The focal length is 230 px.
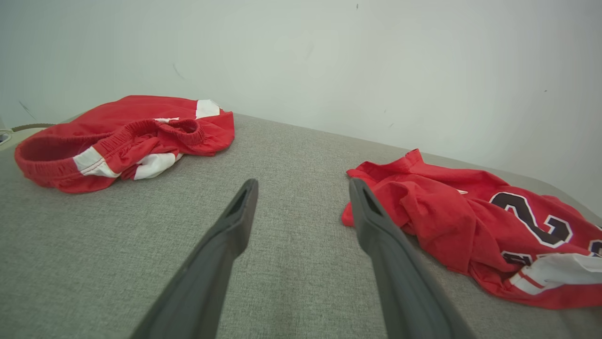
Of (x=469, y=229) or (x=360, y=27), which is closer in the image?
(x=469, y=229)

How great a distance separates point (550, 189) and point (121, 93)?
1.060m

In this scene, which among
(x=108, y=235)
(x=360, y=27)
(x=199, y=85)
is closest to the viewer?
(x=108, y=235)

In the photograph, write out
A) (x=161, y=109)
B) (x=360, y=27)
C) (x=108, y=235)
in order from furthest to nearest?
(x=360, y=27), (x=161, y=109), (x=108, y=235)

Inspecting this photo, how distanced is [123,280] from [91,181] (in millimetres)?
103

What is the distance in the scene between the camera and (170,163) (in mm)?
233

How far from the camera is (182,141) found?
250 millimetres

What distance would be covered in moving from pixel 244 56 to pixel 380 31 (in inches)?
12.38

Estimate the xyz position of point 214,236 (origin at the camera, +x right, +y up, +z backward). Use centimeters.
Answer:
(-2.8, -2.4, -7.5)

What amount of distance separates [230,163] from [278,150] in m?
0.074

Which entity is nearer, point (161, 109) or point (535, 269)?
point (535, 269)

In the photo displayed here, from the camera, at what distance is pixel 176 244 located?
17.9 cm

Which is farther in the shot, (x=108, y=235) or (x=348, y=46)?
(x=348, y=46)

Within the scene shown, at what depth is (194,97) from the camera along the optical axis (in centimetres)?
57.4

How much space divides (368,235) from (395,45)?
1.849 feet

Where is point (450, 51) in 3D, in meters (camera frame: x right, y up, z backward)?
(0.354, 0.262, -0.523)

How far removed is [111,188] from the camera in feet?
0.689

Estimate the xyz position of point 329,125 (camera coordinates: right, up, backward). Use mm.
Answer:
(80, 99, -611)

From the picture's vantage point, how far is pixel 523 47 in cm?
51.5

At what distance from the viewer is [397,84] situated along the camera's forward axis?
0.561 meters

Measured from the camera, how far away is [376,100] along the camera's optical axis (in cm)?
58.0

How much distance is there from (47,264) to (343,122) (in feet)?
1.872

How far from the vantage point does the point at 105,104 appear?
30.2 centimetres
